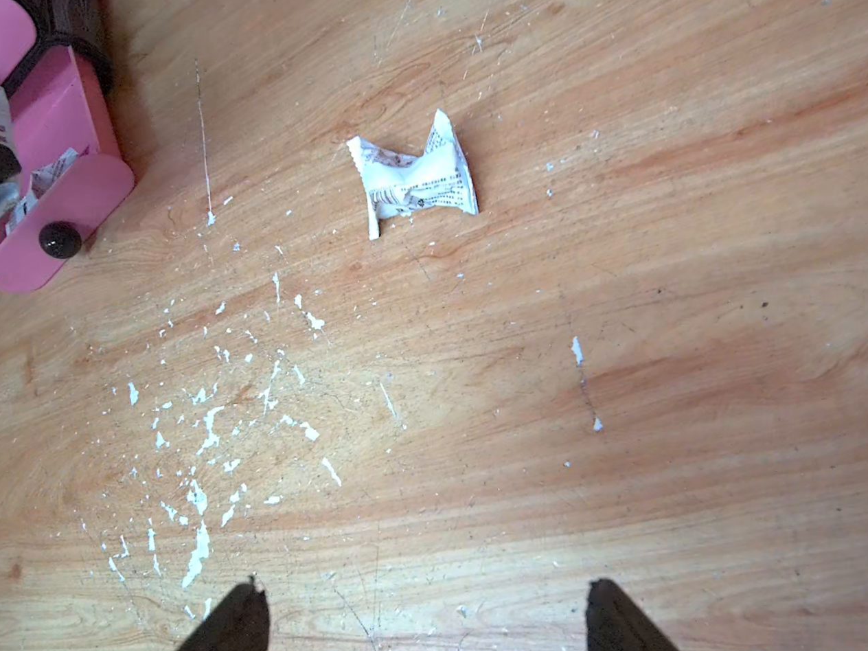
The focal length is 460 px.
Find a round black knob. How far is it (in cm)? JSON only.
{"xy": [59, 236], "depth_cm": 40.7}
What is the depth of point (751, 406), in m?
0.19
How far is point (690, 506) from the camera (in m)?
0.19
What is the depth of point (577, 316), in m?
0.22
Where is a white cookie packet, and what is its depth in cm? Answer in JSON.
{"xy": [406, 185], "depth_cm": 24.8}
